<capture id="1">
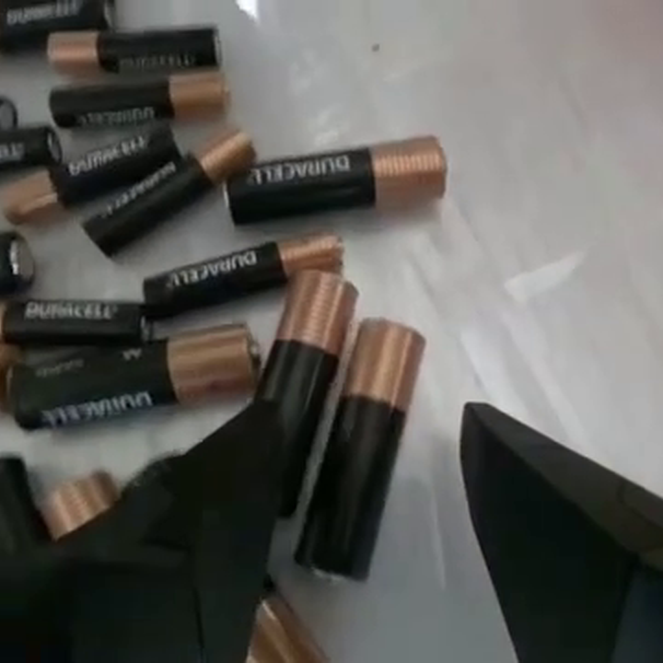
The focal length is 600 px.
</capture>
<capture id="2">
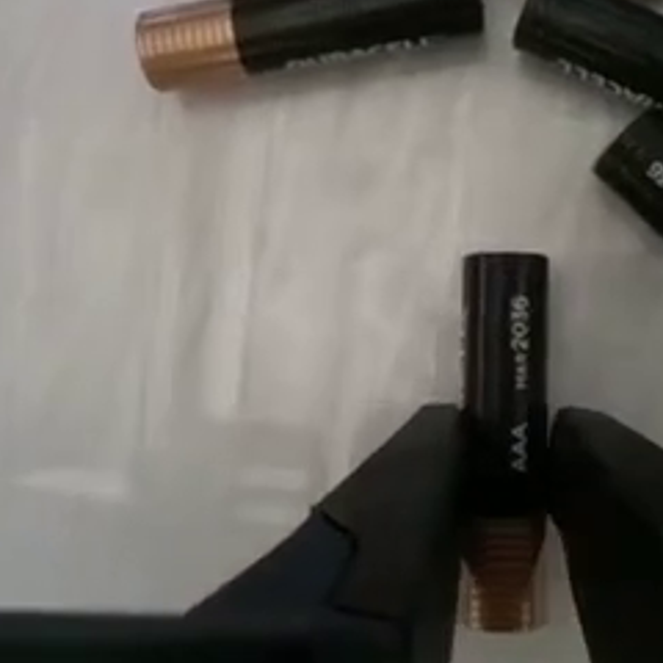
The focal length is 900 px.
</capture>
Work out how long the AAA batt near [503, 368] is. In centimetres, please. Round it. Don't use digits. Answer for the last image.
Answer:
four centimetres
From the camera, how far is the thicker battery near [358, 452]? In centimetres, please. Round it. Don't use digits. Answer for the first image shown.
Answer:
eleven centimetres
